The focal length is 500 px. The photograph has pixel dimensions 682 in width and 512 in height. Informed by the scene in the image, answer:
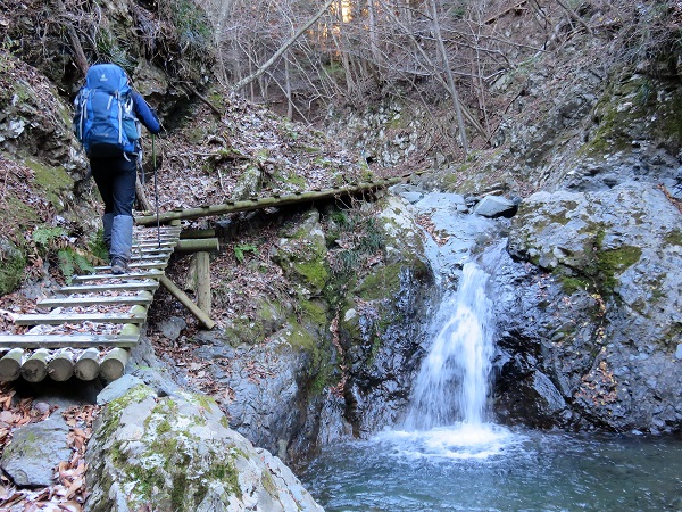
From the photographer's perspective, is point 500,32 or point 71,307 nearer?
point 71,307

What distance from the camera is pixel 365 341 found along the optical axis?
8.04m

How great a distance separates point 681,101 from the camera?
9.16 metres

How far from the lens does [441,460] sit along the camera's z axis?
6203 mm

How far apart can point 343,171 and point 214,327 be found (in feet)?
17.2

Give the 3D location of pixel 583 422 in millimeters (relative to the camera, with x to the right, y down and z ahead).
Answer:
(3376, 2316, 6895)

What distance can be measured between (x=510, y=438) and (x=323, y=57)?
83.0ft

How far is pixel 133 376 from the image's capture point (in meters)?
3.62

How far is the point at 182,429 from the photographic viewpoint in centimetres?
279

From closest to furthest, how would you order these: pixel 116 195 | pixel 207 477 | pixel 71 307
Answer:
pixel 207 477
pixel 71 307
pixel 116 195

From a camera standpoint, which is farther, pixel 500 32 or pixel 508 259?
pixel 500 32

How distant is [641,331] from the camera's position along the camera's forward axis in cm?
727

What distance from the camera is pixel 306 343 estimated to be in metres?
7.48

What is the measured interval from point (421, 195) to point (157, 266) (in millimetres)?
9897

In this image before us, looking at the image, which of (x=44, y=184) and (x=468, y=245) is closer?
(x=44, y=184)

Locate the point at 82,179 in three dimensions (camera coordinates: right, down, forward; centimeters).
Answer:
(-352, -104, 674)

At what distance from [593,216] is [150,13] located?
9517 mm

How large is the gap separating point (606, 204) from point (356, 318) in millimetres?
4826

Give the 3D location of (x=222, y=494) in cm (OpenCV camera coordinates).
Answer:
(-62, 123, 257)

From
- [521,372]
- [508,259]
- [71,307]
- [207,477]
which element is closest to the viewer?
[207,477]

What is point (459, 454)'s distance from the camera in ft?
20.8

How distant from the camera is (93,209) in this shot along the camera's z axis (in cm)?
679

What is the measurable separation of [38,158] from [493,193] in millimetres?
10188
